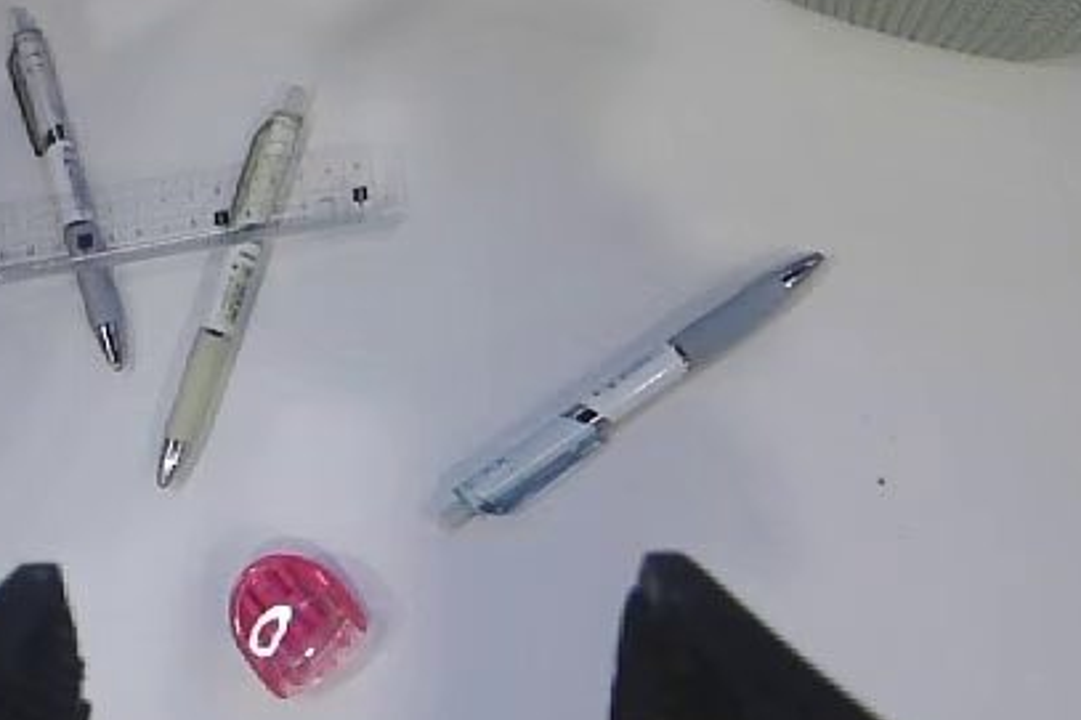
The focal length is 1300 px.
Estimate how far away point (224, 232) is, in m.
0.454
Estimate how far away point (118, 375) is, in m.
0.457
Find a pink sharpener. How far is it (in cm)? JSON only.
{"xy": [301, 628], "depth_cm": 40.4}
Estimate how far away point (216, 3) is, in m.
0.490
